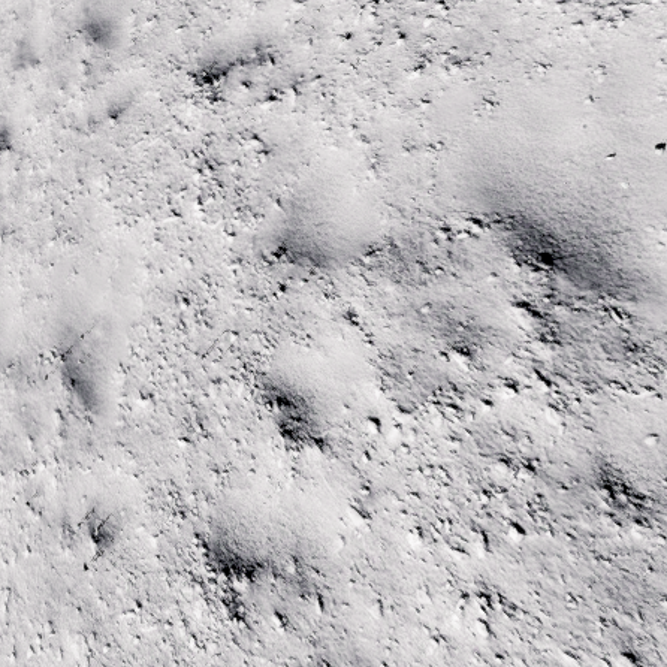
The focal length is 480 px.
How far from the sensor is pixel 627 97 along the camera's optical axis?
2765 mm

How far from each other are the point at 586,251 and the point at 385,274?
1.18 m

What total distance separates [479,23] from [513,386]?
2.51 m

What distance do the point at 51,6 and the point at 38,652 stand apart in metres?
7.57

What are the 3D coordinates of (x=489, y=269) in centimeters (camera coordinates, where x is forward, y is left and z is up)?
(291, -94, 40)

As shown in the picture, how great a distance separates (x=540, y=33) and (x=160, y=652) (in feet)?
16.2

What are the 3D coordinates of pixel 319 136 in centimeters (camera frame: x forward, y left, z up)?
(366, 12, 156)

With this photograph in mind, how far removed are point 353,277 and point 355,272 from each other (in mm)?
33

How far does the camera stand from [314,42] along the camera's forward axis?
12.7 feet

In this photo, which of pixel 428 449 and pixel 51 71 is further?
pixel 51 71

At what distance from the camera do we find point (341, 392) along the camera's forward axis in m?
3.21

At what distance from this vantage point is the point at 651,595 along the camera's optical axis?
2.37 m

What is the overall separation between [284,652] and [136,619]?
1.28 meters

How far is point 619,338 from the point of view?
2588mm

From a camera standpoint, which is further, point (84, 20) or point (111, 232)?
point (84, 20)

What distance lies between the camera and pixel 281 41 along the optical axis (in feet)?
13.2

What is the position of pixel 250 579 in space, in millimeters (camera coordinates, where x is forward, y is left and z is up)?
(3279, 555, -1608)

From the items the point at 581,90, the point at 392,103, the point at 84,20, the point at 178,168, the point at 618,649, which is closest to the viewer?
the point at 618,649

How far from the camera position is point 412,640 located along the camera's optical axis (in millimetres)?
2777

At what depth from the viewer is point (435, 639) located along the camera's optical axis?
273 centimetres

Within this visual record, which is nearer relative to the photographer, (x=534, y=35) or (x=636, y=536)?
(x=636, y=536)

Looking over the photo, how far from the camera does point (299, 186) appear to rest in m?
3.66

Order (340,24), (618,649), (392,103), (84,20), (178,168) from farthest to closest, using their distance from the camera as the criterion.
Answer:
1. (84,20)
2. (178,168)
3. (340,24)
4. (392,103)
5. (618,649)
